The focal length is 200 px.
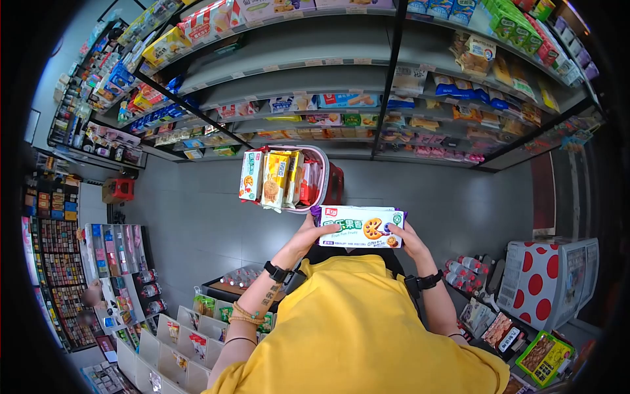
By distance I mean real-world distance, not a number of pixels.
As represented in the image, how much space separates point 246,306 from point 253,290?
49 millimetres

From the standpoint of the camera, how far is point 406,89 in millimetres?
665

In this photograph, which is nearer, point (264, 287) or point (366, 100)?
point (264, 287)

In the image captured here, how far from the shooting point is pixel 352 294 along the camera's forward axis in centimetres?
36.3

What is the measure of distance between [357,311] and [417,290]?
28.4cm

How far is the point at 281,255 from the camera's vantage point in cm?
46.8

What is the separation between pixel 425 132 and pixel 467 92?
463 millimetres

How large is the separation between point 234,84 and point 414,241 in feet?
3.19

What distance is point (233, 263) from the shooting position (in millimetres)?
1668

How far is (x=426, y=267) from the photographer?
1.548 ft

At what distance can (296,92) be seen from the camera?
0.74m

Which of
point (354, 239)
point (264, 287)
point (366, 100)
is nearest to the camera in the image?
point (264, 287)

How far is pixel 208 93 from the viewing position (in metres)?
0.80

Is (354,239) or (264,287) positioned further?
(354,239)

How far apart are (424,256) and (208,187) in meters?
2.03

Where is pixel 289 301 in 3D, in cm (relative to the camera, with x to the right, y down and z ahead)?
(-9.5, 27.2, 44.9)

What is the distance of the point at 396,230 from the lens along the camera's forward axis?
491 mm

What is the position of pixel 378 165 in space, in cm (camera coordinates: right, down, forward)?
(42.3, -23.1, 162.8)

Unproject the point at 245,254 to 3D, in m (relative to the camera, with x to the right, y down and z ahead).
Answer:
(-0.750, 0.566, 1.681)

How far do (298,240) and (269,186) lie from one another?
1.450ft

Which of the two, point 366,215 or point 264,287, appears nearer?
point 264,287

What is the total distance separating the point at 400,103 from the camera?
0.82m

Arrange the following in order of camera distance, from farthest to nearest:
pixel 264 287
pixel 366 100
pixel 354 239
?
pixel 366 100 → pixel 354 239 → pixel 264 287
